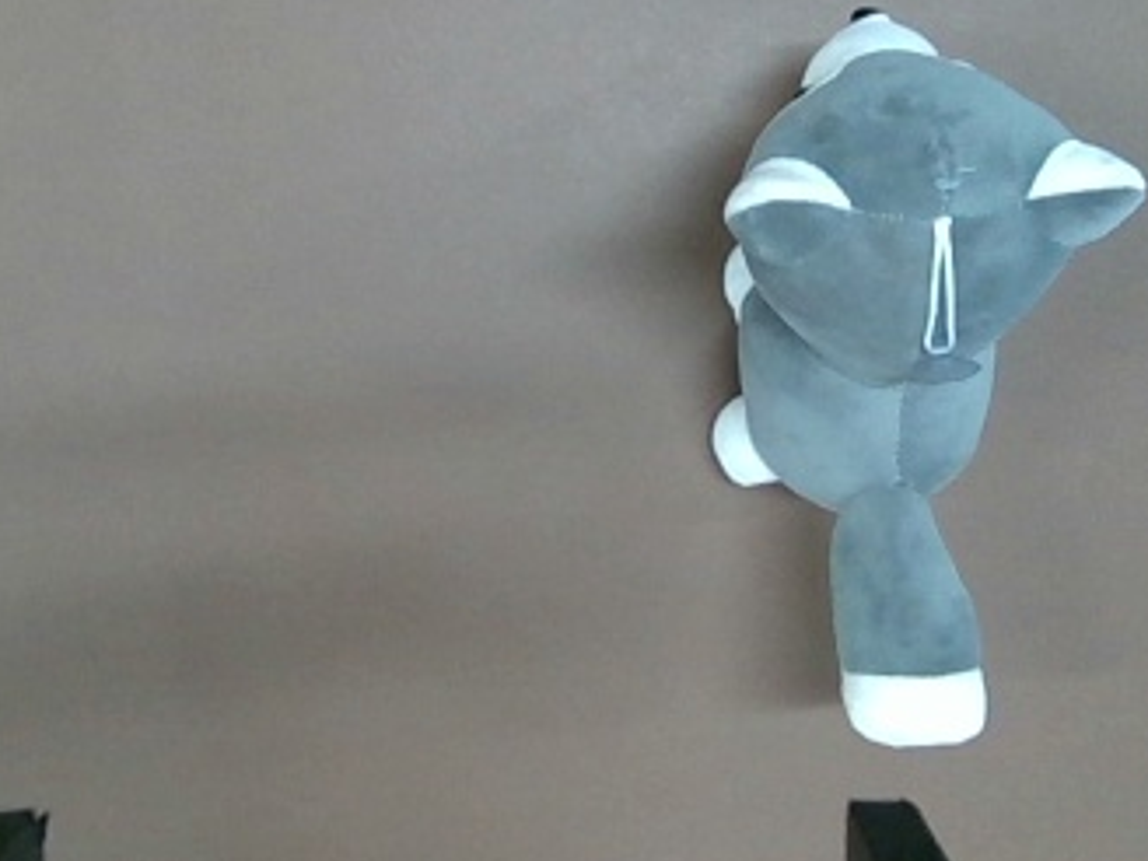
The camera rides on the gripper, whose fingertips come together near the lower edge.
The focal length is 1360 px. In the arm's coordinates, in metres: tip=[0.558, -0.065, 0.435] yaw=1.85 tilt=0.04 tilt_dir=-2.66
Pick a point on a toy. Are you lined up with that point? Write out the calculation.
Toy: at (904, 211)
Where the gripper would land: (511, 386)
Gap right in the image ~ 0.133 m
Gap up in the image ~ 0.074 m
Image right, in the arm's axes = (cos(yaw), sin(yaw)) = (cos(1.85), sin(1.85)) = (-0.276, 0.961)
Image up, in the arm's axes = (-sin(yaw), cos(yaw)) = (-0.961, -0.276)
Move = gap right * image right + gap up * image up = 0.133 * (-0.276, 0.961) + 0.074 * (-0.961, -0.276) = (-0.108, 0.107) m
New position = tip + move = (0.558, -0.065) + (-0.108, 0.107) = (0.450, 0.042) m
Distance to move = sqrt((-0.108)**2 + 0.107**2) = 0.152 m
Lined up (within 0.02 m)? 0.152 >= 0.02, so no
